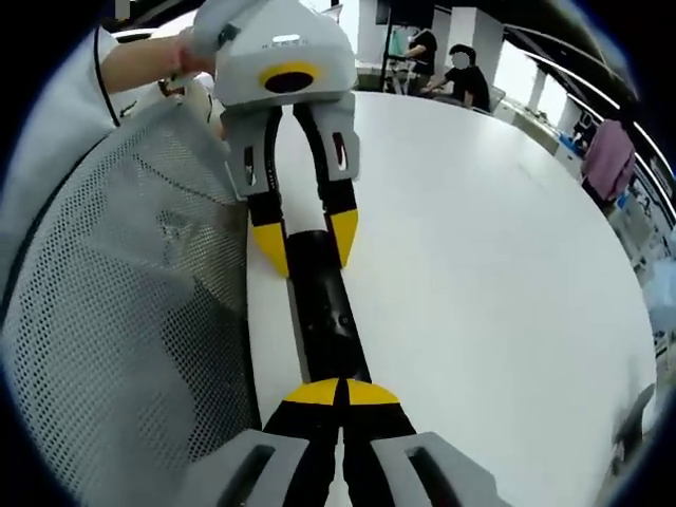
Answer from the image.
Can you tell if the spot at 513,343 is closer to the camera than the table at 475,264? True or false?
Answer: true
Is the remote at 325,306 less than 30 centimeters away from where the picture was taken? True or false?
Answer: true
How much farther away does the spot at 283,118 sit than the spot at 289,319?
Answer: 22.6 centimeters behind.
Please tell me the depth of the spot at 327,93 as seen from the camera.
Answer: About 10.5 centimeters from the camera.
